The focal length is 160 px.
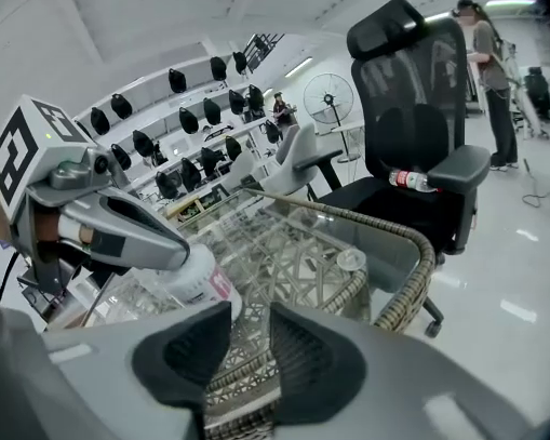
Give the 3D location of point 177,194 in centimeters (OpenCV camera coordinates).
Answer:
(-90.0, -24.8, 133.2)

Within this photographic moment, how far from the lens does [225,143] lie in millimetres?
1514

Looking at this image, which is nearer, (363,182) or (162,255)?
(162,255)

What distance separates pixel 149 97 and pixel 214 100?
0.783 metres

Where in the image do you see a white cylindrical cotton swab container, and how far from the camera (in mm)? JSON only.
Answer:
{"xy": [197, 278], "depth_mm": 121}

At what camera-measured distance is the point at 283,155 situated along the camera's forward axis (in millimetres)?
1180

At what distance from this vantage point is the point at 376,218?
0.661 feet

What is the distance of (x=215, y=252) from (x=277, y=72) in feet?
20.497

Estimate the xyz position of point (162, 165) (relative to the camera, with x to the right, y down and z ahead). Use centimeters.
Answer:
(-98.2, -49.1, 118.7)

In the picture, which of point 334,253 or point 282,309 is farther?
point 334,253

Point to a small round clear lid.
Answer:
(351, 261)

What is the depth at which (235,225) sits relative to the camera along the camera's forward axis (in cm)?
40.3

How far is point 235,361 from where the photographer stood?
4.64 inches

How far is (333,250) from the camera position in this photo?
0.680 feet

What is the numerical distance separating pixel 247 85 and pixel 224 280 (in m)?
1.986

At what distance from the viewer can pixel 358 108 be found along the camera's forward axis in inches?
151.45

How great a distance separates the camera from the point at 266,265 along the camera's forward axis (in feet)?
0.765

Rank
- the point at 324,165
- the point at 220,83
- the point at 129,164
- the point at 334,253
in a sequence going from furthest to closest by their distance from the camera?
the point at 220,83 → the point at 129,164 → the point at 324,165 → the point at 334,253

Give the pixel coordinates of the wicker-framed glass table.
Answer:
[411,261]
